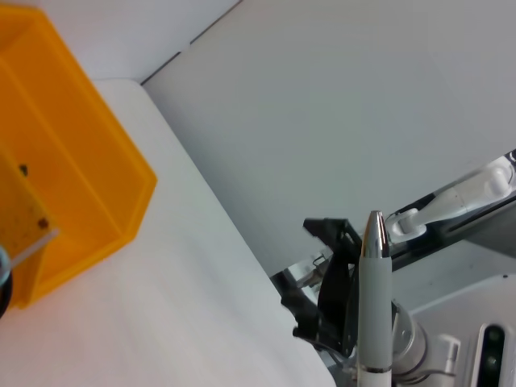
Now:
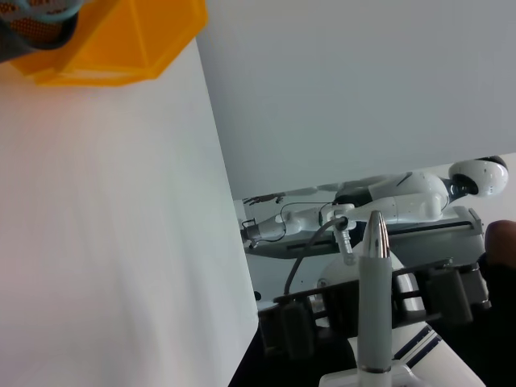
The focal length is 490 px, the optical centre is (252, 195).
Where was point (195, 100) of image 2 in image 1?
[199, 208]
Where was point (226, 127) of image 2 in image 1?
[241, 213]
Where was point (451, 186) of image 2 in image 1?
[511, 153]
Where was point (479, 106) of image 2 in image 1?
[469, 114]
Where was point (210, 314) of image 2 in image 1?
out of view
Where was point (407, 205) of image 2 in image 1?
[470, 190]
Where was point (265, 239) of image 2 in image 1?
hidden
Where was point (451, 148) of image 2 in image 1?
[459, 161]
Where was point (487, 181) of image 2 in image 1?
out of view
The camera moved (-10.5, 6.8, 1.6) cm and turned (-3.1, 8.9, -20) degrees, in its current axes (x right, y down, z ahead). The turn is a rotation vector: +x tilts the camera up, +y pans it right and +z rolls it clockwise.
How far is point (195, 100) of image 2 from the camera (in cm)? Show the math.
Same point in image 1: (199, 208)
Lens distortion: small
Corrected for the turn = (199, 208) rotated by (3.1, -8.9, 20) degrees = (125, 149)
Parallax in x = 125 − 195 = -70 px
Pixels from centre = 125 − 252 = -127 px
Depth = (focal length × move right − pixels from centre × move ahead) / parallax = (490 × (-10.5) − (-127) × 1.6) / (-70) = (-5145 − (-203.2)) / (-70) = -4941.8 / (-70) = 70.6 cm
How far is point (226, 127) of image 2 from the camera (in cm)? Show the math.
Same point in image 1: (241, 213)
Lens distortion: small
Corrected for the turn = (241, 213) rotated by (3.1, -8.9, 20) degrees = (165, 169)
Parallax in x = 165 − 226 = -61 px
Pixels from centre = 165 − 252 = -87 px
Depth = (focal length × move right − pixels from centre × move ahead) / parallax = (490 × (-10.5) − (-87) × 1.6) / (-61) = (-5145 − (-139.2)) / (-61) = -5005.8 / (-61) = 82.1 cm
